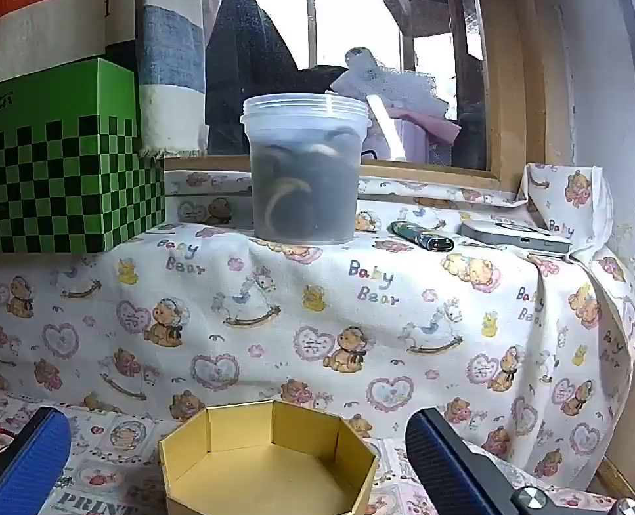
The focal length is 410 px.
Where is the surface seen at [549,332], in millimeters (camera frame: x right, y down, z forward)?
(177, 51, 264)

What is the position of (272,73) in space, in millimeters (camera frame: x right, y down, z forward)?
(-54, -259, 523)

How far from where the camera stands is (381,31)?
476 millimetres

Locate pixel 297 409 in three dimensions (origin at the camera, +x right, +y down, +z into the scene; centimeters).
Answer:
(-1.2, 10.3, 26.1)

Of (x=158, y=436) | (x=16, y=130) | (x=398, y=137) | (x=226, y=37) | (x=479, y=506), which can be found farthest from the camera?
(x=226, y=37)

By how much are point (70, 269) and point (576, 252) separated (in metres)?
0.408

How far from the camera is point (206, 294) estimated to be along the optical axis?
0.266 m

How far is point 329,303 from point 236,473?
0.425ft

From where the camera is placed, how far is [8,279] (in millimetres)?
255

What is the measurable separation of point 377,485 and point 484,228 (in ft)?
0.711

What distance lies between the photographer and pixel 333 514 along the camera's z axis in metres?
0.203

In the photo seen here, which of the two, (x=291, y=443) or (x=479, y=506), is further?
(x=291, y=443)

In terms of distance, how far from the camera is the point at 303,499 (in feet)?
0.703

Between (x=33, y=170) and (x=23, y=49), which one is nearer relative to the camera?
(x=33, y=170)

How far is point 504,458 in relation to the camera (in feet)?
0.948

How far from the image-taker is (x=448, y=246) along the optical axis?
28.6 centimetres

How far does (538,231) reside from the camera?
0.329 metres

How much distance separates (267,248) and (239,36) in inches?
16.71

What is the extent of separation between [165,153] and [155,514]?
250 mm

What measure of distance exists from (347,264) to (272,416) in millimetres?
117

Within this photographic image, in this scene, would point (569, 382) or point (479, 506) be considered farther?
point (569, 382)

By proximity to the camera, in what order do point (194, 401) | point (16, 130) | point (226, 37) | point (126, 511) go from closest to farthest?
1. point (126, 511)
2. point (16, 130)
3. point (194, 401)
4. point (226, 37)

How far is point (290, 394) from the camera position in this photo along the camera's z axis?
0.283m
